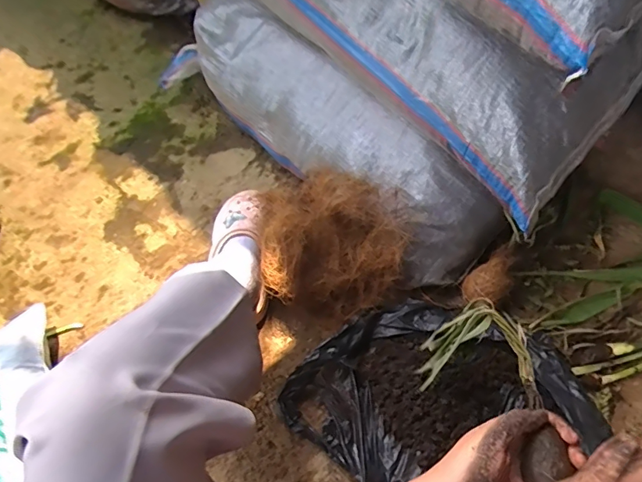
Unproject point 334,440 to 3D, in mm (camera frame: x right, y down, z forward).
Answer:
(21, 290, 639)

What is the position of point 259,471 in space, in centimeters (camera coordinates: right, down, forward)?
(-8.7, 33.3, 64.0)

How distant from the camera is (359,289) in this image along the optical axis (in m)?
0.706

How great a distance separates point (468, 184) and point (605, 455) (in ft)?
1.609

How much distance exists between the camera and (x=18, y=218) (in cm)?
95.9

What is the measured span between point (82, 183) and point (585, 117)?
0.937 metres

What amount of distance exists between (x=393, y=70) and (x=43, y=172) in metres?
0.798

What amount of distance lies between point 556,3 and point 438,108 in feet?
0.697

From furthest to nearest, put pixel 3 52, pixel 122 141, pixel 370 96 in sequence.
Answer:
1. pixel 3 52
2. pixel 122 141
3. pixel 370 96

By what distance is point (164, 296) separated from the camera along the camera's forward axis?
47.6cm

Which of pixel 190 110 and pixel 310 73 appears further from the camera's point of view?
pixel 190 110

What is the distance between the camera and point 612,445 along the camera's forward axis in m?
0.256

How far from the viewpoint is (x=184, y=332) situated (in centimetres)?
42.2

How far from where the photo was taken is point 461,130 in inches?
23.67

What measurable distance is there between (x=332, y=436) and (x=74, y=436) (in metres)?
0.416

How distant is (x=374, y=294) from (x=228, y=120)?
560mm

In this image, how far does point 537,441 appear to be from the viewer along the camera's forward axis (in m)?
0.331

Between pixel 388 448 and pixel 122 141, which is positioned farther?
pixel 122 141

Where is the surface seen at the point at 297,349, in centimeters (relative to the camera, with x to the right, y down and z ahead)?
(-3.7, 18.1, 74.7)

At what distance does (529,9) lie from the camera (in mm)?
444

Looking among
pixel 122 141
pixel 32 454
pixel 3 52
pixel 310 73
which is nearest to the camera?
pixel 32 454

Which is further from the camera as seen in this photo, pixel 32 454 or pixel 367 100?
pixel 367 100

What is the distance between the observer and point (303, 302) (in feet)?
2.389
